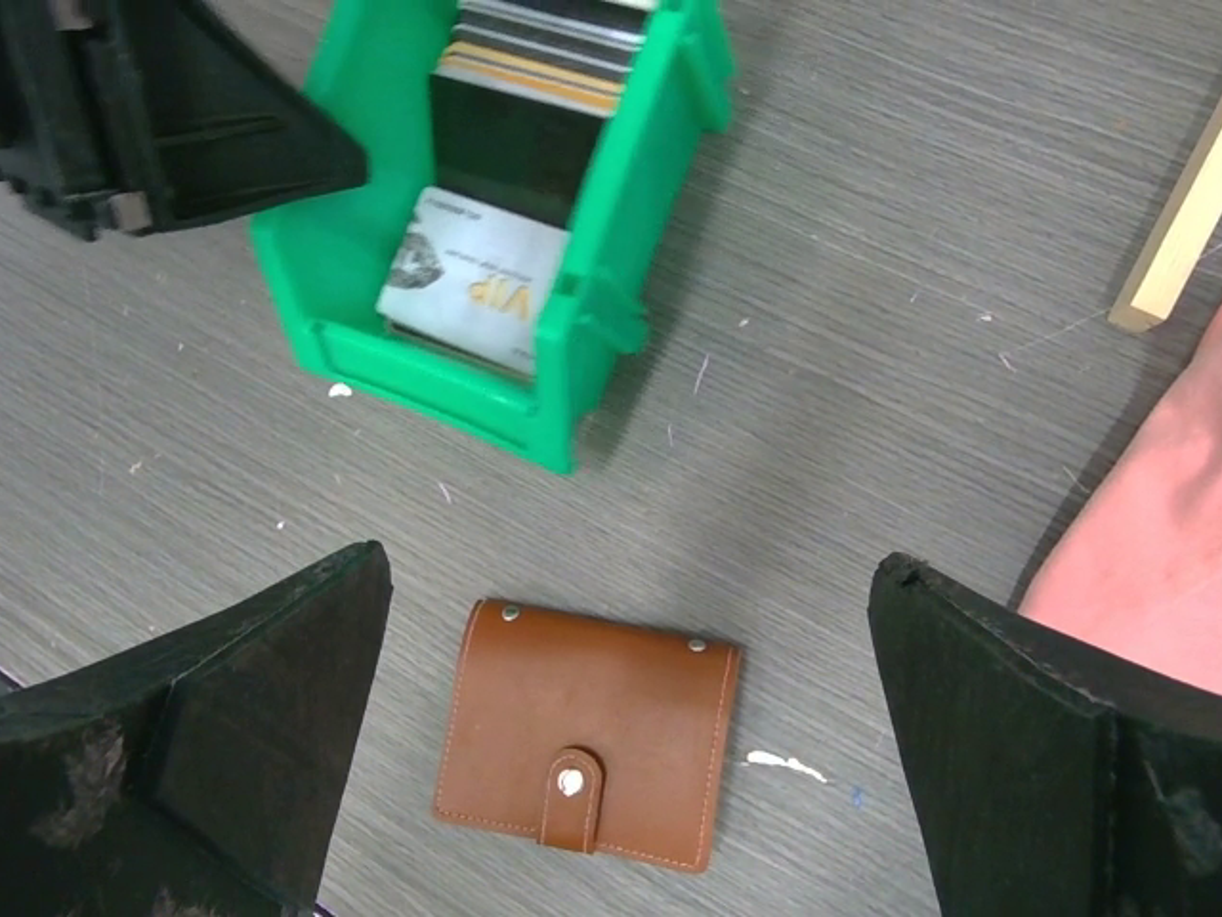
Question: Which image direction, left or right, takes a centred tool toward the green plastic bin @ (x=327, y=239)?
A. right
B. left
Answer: B

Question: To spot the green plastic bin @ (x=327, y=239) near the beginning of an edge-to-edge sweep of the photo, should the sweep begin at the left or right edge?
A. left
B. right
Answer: A

